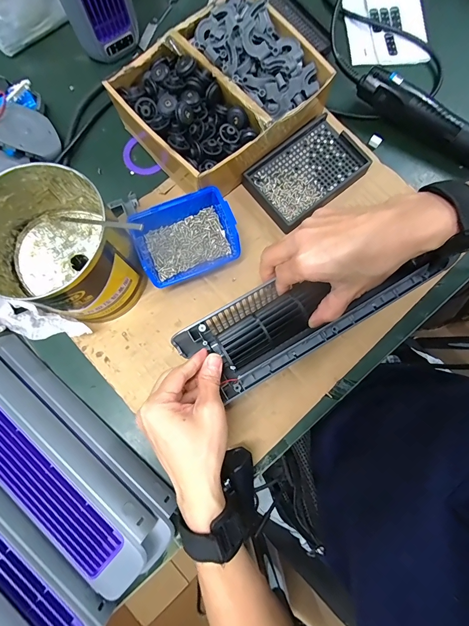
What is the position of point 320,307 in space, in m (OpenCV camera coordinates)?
(0.082, -0.005, 0.296)

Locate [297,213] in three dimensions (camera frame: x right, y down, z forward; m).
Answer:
(0.075, -0.120, 0.374)

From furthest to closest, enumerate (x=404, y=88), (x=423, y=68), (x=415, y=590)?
(x=423, y=68)
(x=404, y=88)
(x=415, y=590)

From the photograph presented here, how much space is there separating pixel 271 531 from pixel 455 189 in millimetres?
616

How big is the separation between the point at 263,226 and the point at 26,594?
1.421ft

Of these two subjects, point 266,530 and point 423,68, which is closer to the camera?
point 423,68

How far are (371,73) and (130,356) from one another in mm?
454

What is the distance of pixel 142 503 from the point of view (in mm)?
309

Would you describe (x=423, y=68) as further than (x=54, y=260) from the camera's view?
Yes

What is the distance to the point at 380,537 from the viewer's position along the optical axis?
226 mm

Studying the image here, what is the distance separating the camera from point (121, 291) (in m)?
0.325

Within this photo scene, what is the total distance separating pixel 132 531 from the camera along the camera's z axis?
288 millimetres

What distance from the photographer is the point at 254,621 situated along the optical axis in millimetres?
246

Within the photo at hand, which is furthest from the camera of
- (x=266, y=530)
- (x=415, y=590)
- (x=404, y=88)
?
(x=266, y=530)

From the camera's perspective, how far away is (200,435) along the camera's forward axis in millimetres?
254

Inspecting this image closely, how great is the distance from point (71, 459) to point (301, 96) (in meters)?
0.457

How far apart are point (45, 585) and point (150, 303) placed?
281 millimetres

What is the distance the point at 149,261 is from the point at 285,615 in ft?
1.209

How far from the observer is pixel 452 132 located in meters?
0.386

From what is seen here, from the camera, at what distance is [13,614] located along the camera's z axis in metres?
0.261

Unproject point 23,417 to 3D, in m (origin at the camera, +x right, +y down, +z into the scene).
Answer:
(-0.209, 0.104, 0.308)

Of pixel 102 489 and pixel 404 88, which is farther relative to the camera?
pixel 404 88

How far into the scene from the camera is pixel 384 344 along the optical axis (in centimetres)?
37.3
